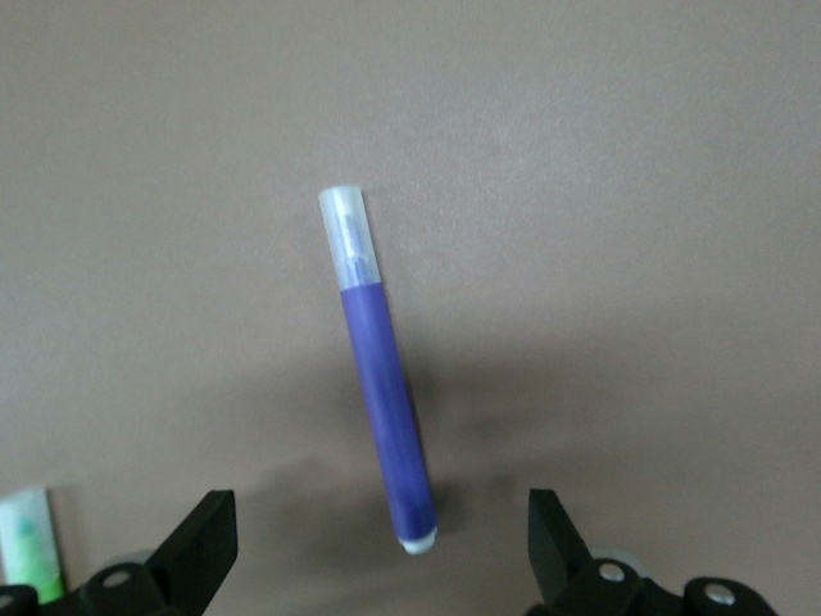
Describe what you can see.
A marker with a purple-blue body and a translucent cap lies on a plain greyish-beige surface, with my two black gripper fingers at the bottom and part of a green and whitish object in the lower left corner.
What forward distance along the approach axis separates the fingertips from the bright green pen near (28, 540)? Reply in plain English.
The approach-axis offset between the TCP and the bright green pen near (28, 540) is 2.0 centimeters.
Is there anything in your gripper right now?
No, my gripper is open and isn't holding anything.
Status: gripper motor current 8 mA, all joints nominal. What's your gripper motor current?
My gripper motor current is 8 mA.
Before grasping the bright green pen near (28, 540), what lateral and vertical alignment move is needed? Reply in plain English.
The alignment correction needed for the bright green pen near (28, 540) in the gripper frame is 13.5 centimeters to the left and 2.6 centimeters down.
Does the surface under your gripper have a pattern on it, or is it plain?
It's plain greyish-beige with no pattern, just some soft shadows.
